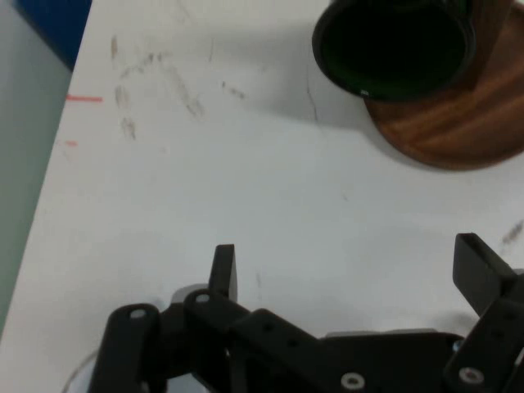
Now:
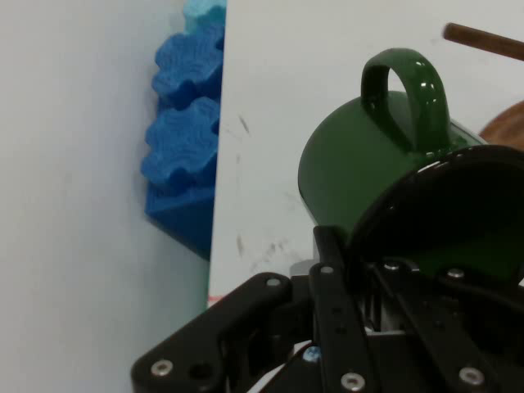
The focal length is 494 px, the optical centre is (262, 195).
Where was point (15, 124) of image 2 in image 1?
out of view
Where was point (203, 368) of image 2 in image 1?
on the gripper
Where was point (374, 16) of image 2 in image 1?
out of view
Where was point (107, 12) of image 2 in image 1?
out of view
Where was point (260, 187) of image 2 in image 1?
out of view
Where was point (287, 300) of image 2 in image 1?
moved
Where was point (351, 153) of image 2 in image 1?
out of view
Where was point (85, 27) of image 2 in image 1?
out of view
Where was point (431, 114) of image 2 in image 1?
moved
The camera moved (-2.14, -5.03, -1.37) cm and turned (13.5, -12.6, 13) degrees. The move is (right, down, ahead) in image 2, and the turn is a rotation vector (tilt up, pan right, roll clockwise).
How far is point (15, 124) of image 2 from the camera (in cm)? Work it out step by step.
Match in image 1: out of view, so can't triangulate
Depth ≈ 51.5 cm
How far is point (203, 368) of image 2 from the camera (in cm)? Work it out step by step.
Match in image 1: it moves with the camera, so can't triangulate
Depth ≈ 10.9 cm
